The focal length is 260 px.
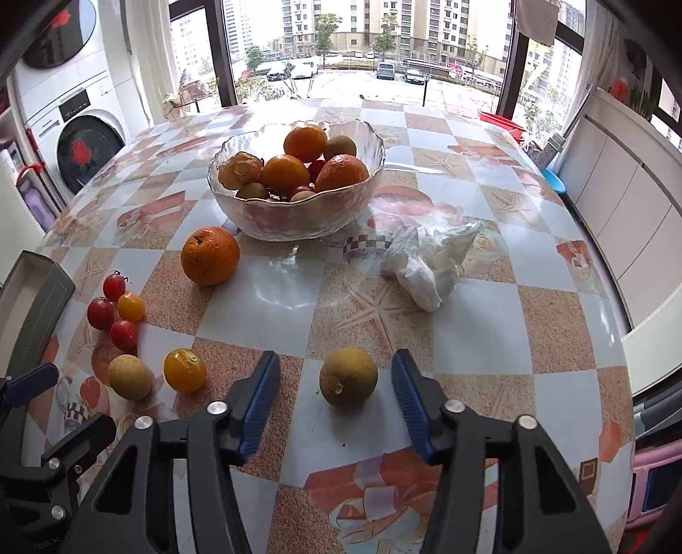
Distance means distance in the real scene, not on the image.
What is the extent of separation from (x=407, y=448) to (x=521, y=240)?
17.8 centimetres

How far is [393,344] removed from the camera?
0.428 feet

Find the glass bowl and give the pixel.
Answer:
[299, 222]

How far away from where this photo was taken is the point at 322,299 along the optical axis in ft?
0.482

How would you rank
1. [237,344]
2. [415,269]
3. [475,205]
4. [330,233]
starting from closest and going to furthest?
[415,269] → [237,344] → [330,233] → [475,205]

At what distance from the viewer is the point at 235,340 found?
0.438 feet

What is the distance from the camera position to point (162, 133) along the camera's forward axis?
0.371m

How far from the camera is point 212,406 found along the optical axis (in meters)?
0.074

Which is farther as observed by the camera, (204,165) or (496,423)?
(204,165)

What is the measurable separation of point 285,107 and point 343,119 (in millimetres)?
126

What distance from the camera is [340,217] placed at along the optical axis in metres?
0.149

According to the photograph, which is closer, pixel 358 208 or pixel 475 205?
pixel 358 208

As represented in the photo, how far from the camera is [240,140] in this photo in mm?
177

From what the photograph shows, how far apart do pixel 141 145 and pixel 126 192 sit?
22.2 cm

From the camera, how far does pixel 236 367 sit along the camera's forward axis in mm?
125

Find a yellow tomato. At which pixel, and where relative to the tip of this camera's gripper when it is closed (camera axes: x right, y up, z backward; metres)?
(184, 370), offset (-0.071, 0.000, 0.024)

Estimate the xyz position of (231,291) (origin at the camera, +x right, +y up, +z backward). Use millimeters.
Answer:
(-63, 0, -151)

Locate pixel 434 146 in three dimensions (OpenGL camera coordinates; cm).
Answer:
(11.9, 17.1, -25.9)

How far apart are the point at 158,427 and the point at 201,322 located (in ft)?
0.272
